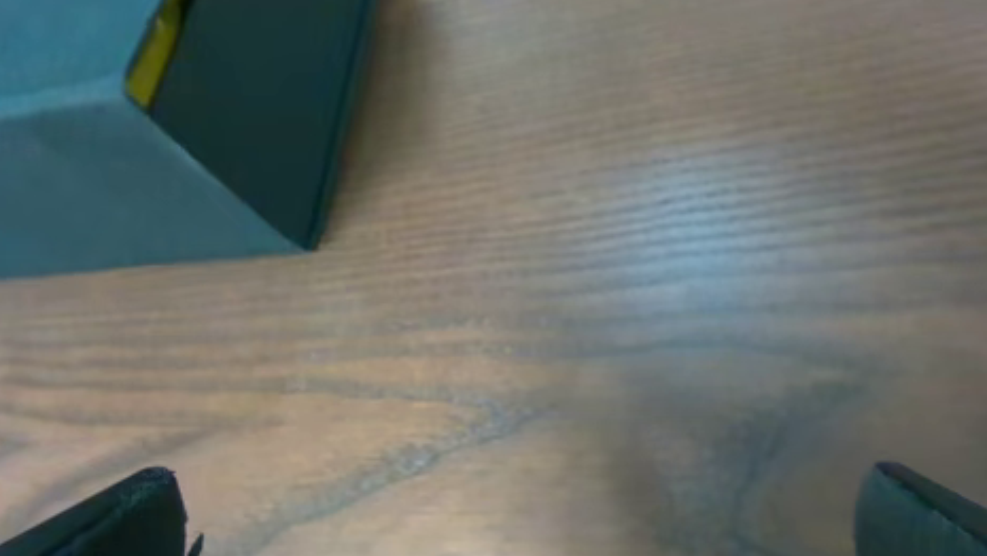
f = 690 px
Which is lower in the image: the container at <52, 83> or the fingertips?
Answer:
the fingertips
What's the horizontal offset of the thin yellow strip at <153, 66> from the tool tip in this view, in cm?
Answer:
left 9.4 cm
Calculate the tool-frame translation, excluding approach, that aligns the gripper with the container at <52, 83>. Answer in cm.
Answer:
left 12.1 cm, then up 4.1 cm
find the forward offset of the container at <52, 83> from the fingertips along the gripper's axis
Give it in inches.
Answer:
4.4 in
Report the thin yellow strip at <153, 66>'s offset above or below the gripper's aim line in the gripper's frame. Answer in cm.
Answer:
up 4.5 cm
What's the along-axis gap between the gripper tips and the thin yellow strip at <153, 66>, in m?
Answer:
0.114 m
